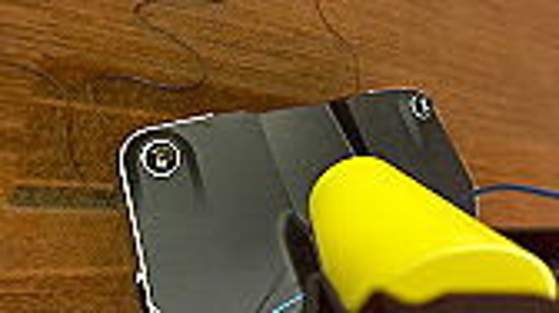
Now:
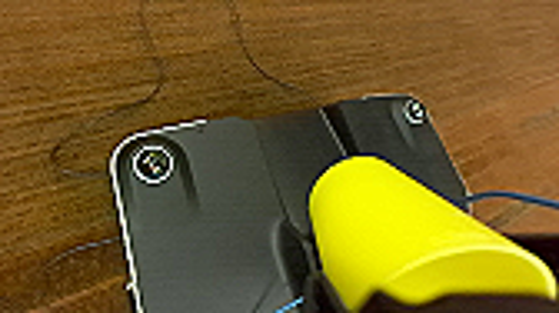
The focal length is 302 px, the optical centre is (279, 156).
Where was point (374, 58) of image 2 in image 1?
hidden
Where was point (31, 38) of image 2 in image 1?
out of view
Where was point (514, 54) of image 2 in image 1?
out of view
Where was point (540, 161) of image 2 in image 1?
out of view
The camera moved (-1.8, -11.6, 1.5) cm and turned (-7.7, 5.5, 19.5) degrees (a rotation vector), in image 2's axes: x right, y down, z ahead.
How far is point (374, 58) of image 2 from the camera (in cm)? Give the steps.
Match in image 1: hidden, so can't triangulate
Depth by eye ≈ 103.7 cm
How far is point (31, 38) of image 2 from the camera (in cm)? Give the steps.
Match in image 1: out of view, so can't triangulate
Depth by eye ≈ 69.4 cm
